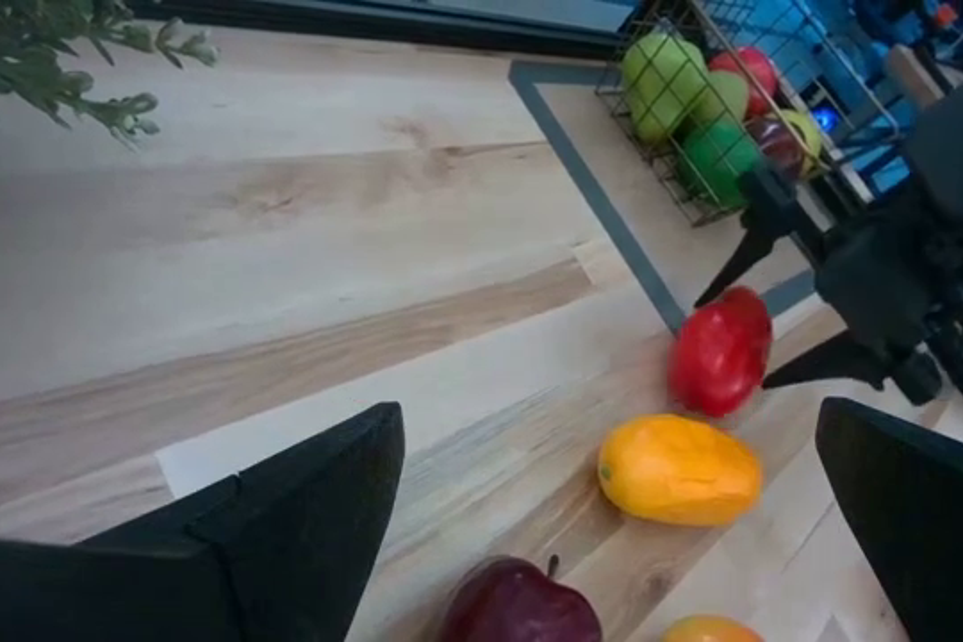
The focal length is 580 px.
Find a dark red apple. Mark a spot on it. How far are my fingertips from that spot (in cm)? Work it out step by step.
Where the fingertips would meet: at (611, 428), depth: about 11.0 cm
Dark red apple: at (510, 607), depth: about 21.1 cm
Ahead = object depth - fingertip depth = 21.1 - 11.0 = 10.1 cm
Right of the fingertips: about -2.7 cm
Down from the fingertips: about 8.4 cm
Total distance = sqrt(ahead^2 + right^2 + down^2) = sqrt(10.1^2 + (-2.7)^2 + 8.4^2) = 13.4 cm
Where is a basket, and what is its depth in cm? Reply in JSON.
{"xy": [705, 136], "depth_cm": 50.4}
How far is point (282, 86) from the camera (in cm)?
33.8
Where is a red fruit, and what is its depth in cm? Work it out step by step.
Pixel: (721, 350)
Edges: (680, 336), (765, 365)
Apparent span = sqrt((765 - 680)^2 + (365 - 336)^2) = 90 px
Actual span: about 5.8 cm
Depth = focal length * actual span / apparent span = 580 * 5.8 / 90 = 37.4 cm
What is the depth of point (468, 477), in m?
0.287
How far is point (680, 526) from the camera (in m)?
0.348
